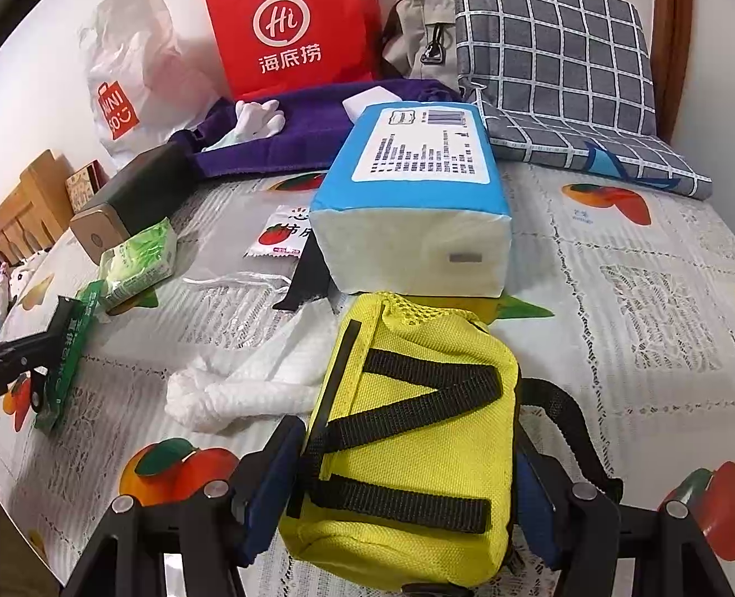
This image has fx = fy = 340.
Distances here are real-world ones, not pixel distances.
What is the direct line distance between pixel column 322, row 576 and pixel column 464, row 70? A rough figure will do.

about 44 cm

What is the direct line distance between pixel column 550, row 197 and pixel column 457, row 335? A rough figure will do.

about 18 cm

What is the direct line distance between pixel column 488, row 402 and pixel column 274, row 283? A rough figure will do.

about 14 cm

distance camera pixel column 265, row 273
A rough figure will do.

about 21 cm

How far away does pixel column 322, row 576 sit from the point where this was shot? A rough figure will do.

about 9 cm

Pixel column 274, row 283 or pixel column 464, row 70, farther from camera?

pixel column 464, row 70

Give the depth of pixel column 488, row 402 relative to the camera. A rough figure will do.

about 10 cm

Along the viewing direction, how far away is pixel column 550, row 197? A rough figure will do.

about 22 cm

